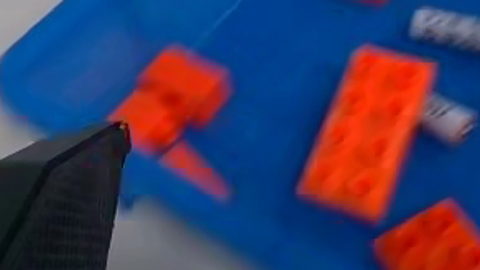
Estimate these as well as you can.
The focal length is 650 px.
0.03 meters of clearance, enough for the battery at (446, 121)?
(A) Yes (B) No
(A) Yes

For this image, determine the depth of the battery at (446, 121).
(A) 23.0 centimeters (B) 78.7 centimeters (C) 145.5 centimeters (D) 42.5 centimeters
(A) 23.0 centimeters

